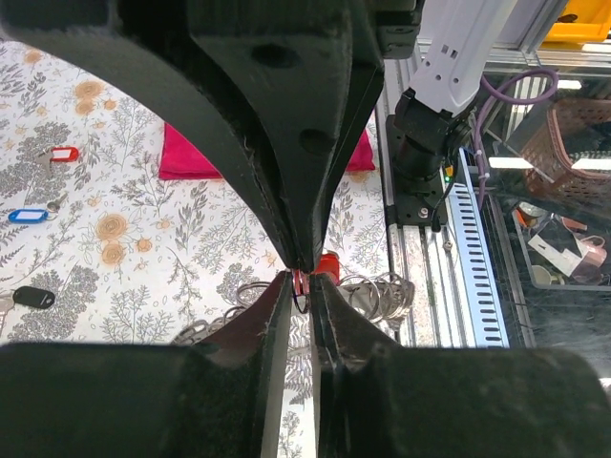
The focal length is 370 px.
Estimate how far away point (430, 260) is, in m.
0.48
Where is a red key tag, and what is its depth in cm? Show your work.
Position in the image: (62, 153)
Edge pixels: (53, 154), (78, 154)
Size in pixels = 78 - 53 = 25 px
Actual size ≈ 3.8 cm
Depth = focal length · actual size / size in pixels = 370 · 3.8 / 25 = 56.2 cm
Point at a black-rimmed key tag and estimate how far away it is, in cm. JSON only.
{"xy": [31, 296], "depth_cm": 43.9}
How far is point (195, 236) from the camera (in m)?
0.49
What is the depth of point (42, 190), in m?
0.52
